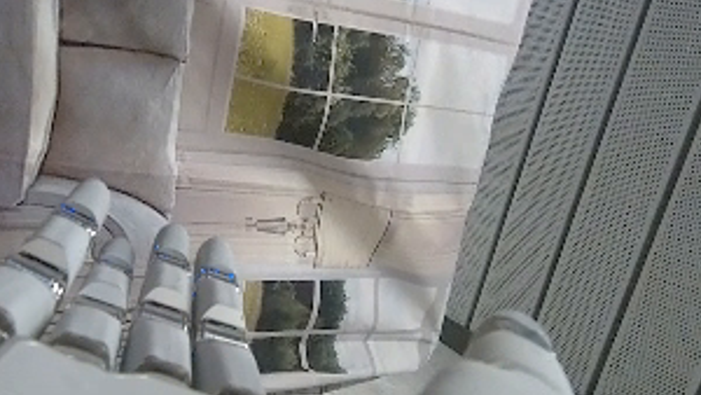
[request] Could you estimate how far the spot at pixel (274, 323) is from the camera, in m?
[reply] 0.8 meters
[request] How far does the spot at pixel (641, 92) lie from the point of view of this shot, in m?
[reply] 1.4 meters
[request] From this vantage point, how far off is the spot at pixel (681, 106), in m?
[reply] 1.4 meters
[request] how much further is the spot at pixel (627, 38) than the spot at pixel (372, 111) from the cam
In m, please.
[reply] 0.7 meters
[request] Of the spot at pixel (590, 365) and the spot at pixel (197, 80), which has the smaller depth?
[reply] the spot at pixel (197, 80)
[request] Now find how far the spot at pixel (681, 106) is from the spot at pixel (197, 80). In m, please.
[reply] 1.2 meters
